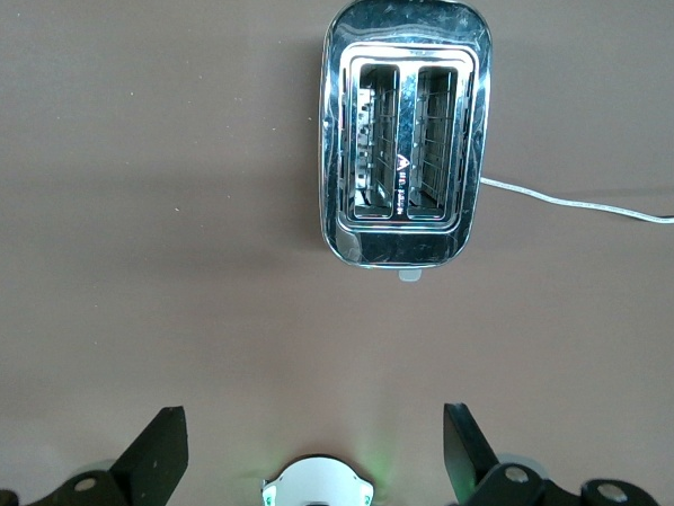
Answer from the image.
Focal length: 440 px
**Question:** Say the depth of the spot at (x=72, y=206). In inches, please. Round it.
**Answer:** 23 inches from the camera.

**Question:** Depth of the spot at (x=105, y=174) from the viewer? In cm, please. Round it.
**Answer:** Somewhere near 58 centimeters.

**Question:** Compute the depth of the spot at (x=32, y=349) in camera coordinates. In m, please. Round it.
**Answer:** Close to 0.65 meters.

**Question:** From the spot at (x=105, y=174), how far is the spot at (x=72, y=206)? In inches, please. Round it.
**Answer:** roughly 3 inches

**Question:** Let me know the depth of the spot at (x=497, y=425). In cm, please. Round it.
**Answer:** I'd say 71 centimeters.

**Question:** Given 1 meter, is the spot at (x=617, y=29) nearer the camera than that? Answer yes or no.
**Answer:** Yes.

